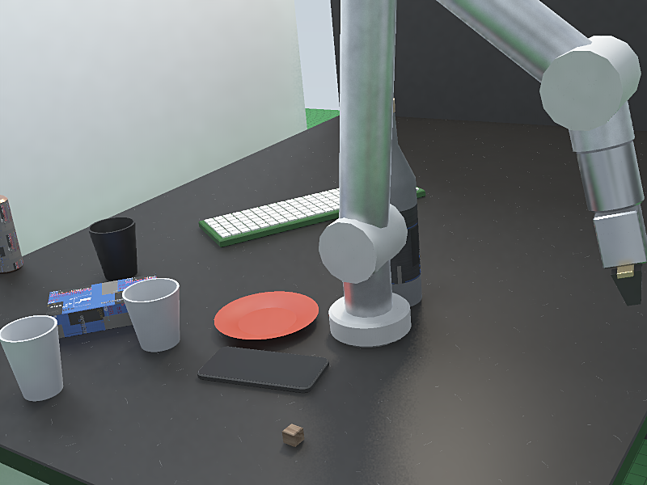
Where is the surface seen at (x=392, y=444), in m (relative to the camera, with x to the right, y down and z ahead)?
(0.076, 0.221, 0.911)

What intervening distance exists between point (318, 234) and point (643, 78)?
916 mm

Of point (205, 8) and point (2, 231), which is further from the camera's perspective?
point (205, 8)

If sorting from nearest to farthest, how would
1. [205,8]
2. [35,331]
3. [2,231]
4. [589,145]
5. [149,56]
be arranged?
1. [589,145]
2. [35,331]
3. [2,231]
4. [149,56]
5. [205,8]

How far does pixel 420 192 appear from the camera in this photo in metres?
1.657

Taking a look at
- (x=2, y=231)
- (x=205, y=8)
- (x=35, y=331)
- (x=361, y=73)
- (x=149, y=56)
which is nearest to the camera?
(x=361, y=73)

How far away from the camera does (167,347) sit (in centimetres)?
116.1

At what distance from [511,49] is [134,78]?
4.004 ft

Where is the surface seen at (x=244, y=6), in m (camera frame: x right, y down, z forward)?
(-0.210, -0.631, 2.218)

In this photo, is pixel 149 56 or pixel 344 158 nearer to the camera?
pixel 344 158

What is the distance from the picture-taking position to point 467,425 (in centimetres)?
93.1

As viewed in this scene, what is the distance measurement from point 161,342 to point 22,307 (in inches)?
12.77

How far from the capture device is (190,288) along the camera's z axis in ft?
4.440

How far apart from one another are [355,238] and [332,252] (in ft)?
0.141

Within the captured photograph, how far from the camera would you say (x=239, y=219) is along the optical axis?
1590 mm

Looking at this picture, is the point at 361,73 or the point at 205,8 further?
the point at 205,8

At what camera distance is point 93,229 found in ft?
4.627

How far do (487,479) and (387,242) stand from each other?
1.151 ft

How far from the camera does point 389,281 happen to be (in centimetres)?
112.3

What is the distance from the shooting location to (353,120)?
1.018 meters

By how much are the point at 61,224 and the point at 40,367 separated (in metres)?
0.819

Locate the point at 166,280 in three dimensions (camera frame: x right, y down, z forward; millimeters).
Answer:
(-224, 54, 1186)

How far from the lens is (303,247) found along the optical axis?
1471 millimetres
